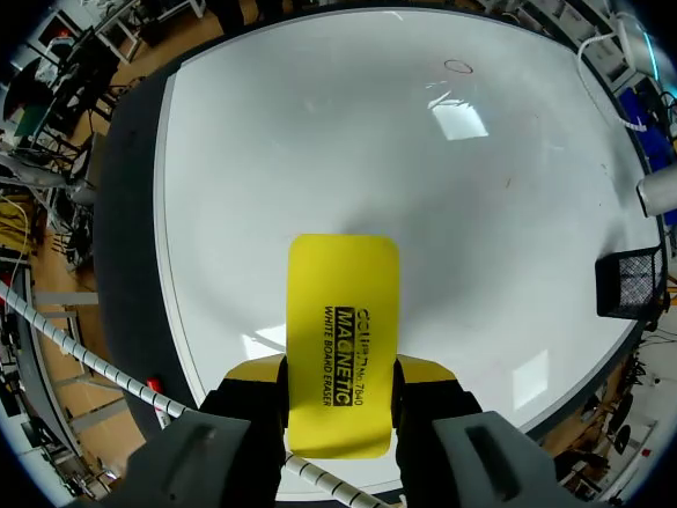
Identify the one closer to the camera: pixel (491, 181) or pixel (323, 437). Pretty sure it's pixel (323, 437).
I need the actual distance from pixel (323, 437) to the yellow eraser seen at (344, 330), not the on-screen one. It comes to 5.0 centimeters.
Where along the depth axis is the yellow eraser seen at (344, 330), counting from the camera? Approximately 9.1 centimeters.
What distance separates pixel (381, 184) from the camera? Depth: 18.9 centimeters.
